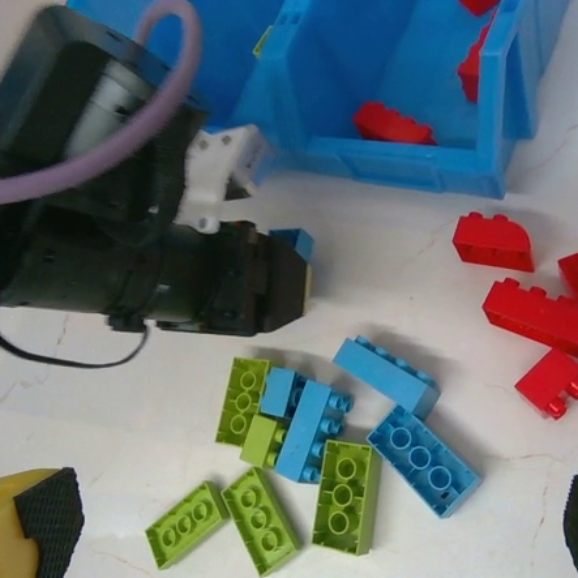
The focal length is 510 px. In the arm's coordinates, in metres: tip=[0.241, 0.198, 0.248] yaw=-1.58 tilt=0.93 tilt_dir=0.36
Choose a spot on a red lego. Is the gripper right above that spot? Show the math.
Red lego: pixel (496, 242)
Spot straight below the gripper: (500, 512)
Gap right in the picture ≈ 0.020 m
Gap up in the picture ≈ 0.154 m
Picture right, in the arm's axes = (cos(yaw), sin(yaw)) = (cos(-1.58), sin(-1.58)) = (-0.009, -1.000)
Picture up, in the arm's axes = (-sin(yaw), cos(yaw)) = (1.000, -0.009)
Move = gap right · picture right + gap up · picture up = 0.020 · (-0.009, -1.000) + 0.154 · (1.000, -0.009) = (0.154, -0.021) m
Target = tip + move = (0.241, 0.198) + (0.154, -0.021) = (0.395, 0.177) m
Length of the move = √(0.154² + (-0.021)²) = 0.155 m
Lined up (within 0.02 m)? 0.155 ≥ 0.02, so no
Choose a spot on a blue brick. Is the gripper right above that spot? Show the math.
Blue brick: pixel (436, 472)
Spot straight below the gripper: (500, 512)
Gap right in the picture ≈ -0.031 m
Gap up in the picture ≈ 0.022 m
Picture right, in the arm's axes = (cos(yaw), sin(yaw)) = (cos(-1.58), sin(-1.58)) = (-0.009, -1.000)
Picture up, in the arm's axes = (-sin(yaw), cos(yaw)) = (1.000, -0.009)
Move = gap right · picture right + gap up · picture up = -0.031 · (-0.009, -1.000) + 0.022 · (1.000, -0.009) = (0.022, 0.031) m
Target = tip + move = (0.241, 0.198) + (0.022, 0.031) = (0.263, 0.229) m
Length of the move = √(0.022² + 0.031²) = 0.038 m
Lined up (within 0.02 m)? 0.038 ≥ 0.02, so no
